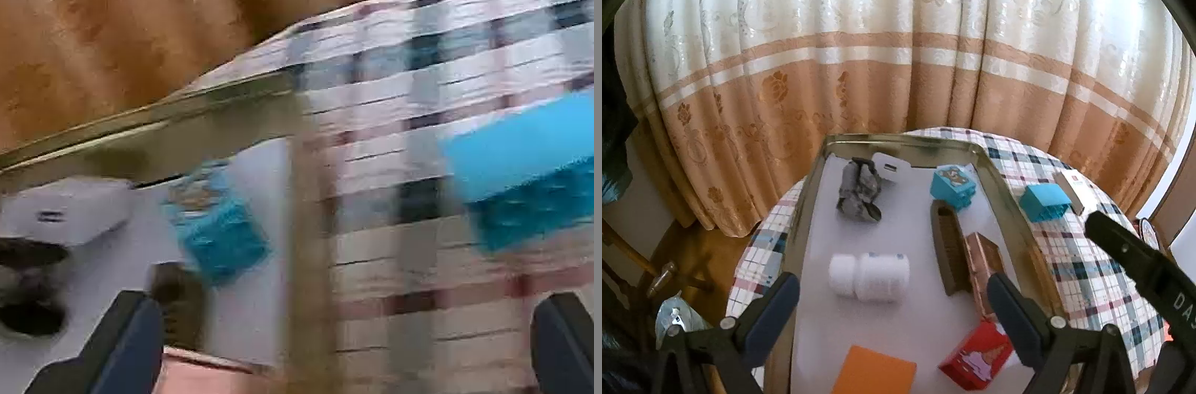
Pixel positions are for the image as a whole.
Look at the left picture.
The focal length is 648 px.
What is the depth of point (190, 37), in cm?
60.2
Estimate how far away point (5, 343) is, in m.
0.266
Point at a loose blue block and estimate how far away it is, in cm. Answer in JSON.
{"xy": [537, 181], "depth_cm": 23.0}
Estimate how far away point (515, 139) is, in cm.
24.0
